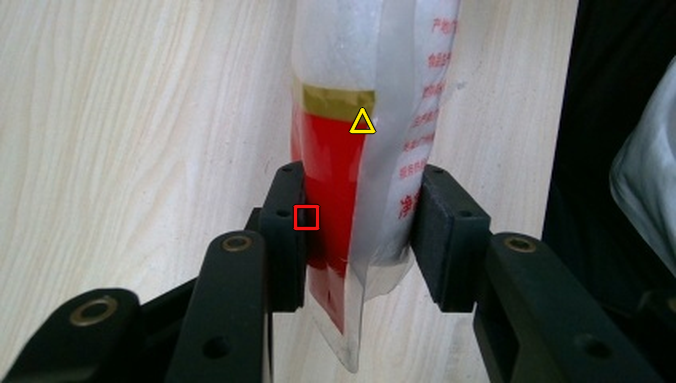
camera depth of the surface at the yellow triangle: 7.1 cm
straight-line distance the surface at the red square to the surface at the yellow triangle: 3.3 cm
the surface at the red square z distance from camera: 9.2 cm
